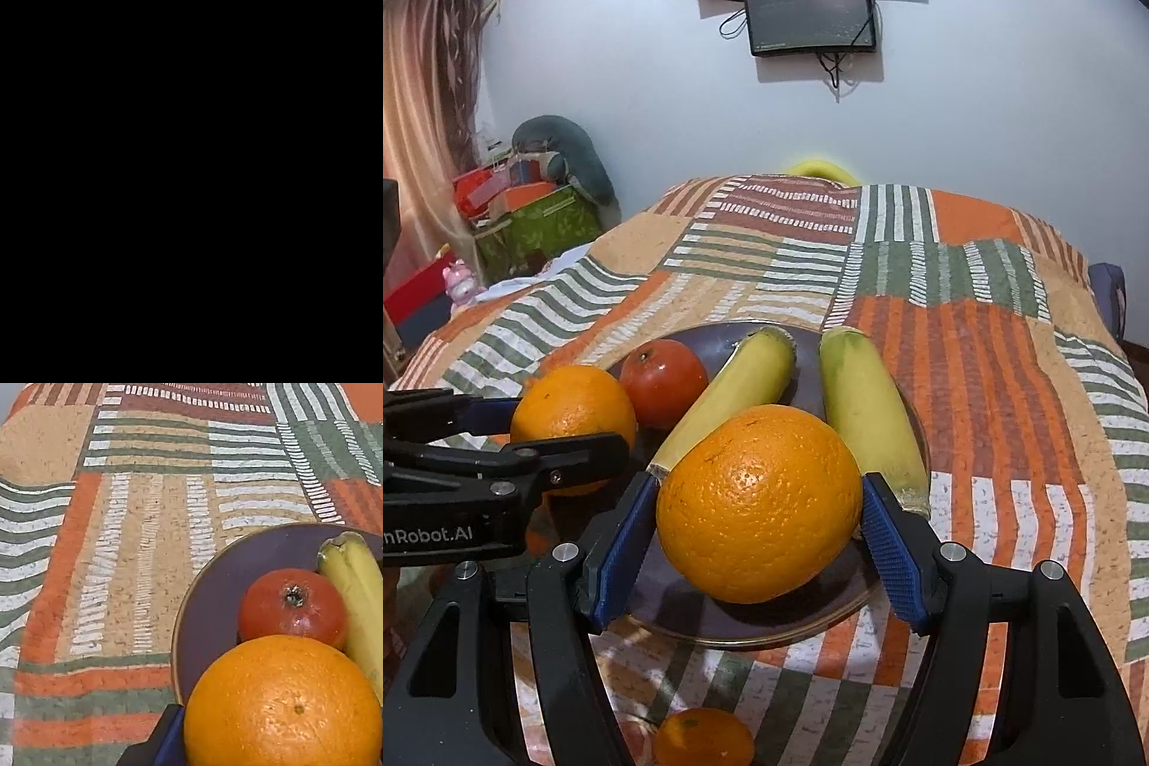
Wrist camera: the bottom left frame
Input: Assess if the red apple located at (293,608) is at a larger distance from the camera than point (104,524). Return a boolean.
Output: False
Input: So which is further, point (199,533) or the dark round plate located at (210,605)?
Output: Point (199,533)
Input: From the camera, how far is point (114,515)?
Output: About 26.3 cm
